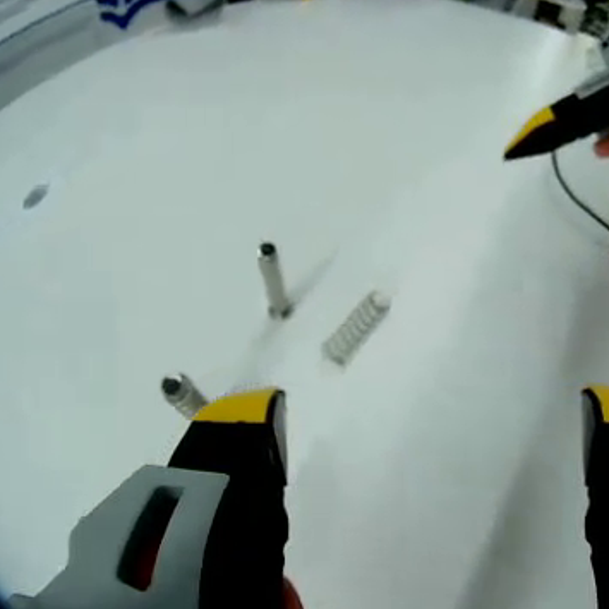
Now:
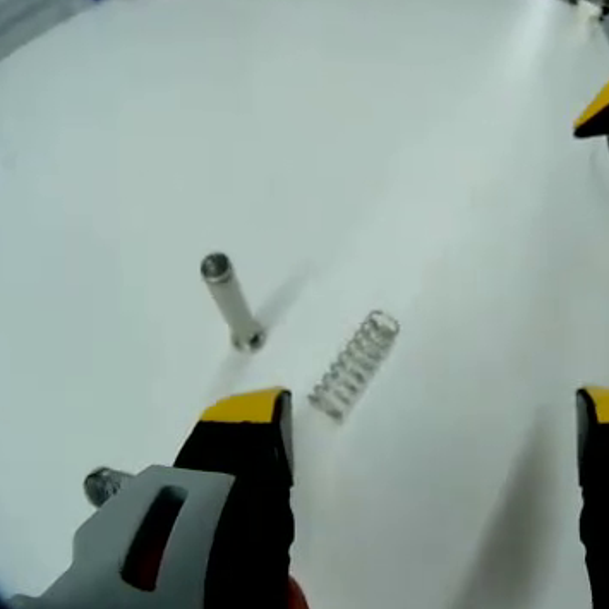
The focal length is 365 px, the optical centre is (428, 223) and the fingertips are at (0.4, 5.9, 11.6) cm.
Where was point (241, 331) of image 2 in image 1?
[276, 305]
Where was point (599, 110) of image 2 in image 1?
[521, 139]
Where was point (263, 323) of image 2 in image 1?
[292, 299]
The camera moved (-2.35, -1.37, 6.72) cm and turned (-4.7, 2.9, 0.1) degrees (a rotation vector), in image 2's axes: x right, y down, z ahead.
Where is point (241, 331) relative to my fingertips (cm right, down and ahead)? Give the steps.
In image 1: (276, 305)
Lens distortion: too large to triangulate
Depth by eye ≈ 13.0 cm
Right of the camera ≈ -7.7 cm
Down from the camera ≈ 4.4 cm
From the fingertips = (right, down, depth) − fingertips = (-7.7, 4.4, 13.0) − (0.4, 5.9, 11.6) = (-8.1, -1.5, 1.4) cm
Would the fingertips close on that exact spot? no
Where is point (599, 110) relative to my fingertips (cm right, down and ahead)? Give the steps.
In image 1: (521, 139)
Lens distortion: too large to triangulate
Depth by eye ≈ 16.5 cm
Right of the camera ≈ 8.7 cm
Down from the camera ≈ -5.7 cm
From the fingertips = (right, down, depth) − fingertips = (8.7, -5.7, 16.5) − (0.4, 5.9, 11.6) = (8.3, -11.6, 4.9) cm
Would the fingertips close on that exact spot? no
